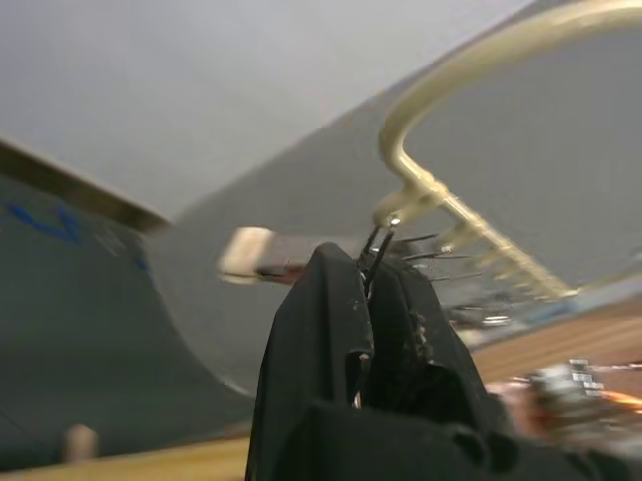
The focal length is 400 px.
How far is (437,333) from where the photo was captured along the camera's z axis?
0.07 meters

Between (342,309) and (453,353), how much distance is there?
20 mm

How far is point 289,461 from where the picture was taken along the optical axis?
0.05 m

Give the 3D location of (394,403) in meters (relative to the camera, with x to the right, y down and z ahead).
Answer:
(0.013, 0.028, 0.066)

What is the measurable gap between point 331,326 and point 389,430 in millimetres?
20

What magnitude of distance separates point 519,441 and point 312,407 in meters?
0.03

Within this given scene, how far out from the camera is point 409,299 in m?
0.07

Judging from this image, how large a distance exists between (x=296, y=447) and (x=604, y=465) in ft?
0.14

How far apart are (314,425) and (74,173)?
1.08 meters

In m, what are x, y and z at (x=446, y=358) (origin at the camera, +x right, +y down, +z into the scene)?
(0.021, 0.020, 0.065)

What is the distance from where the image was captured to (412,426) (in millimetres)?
50

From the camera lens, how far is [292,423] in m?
0.06

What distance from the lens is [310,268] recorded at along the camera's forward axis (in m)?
0.08

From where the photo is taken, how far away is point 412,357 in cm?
6.6

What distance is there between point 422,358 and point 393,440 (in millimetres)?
19

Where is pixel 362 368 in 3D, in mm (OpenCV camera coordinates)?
(7, 20, 62)

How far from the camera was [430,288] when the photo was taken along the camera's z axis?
7.8 cm

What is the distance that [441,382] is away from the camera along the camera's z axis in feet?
0.21
